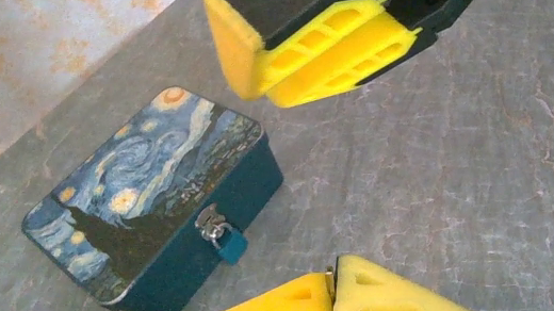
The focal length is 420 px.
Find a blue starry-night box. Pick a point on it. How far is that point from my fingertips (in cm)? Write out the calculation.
Where the fingertips would meet: at (333, 282), depth ≈ 9.4 cm
Blue starry-night box: at (143, 222), depth ≈ 31.0 cm
Ahead = object depth − fingertip depth = 31.0 − 9.4 = 21.6 cm
Right of the fingertips ≈ -13.9 cm
Down from the fingertips ≈ 3.5 cm
Total distance = √(ahead² + right² + down²) = √(21.6² + (-13.9)² + 3.5²) = 25.9 cm
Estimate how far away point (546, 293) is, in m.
0.301
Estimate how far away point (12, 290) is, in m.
0.377
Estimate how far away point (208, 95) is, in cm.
50.1
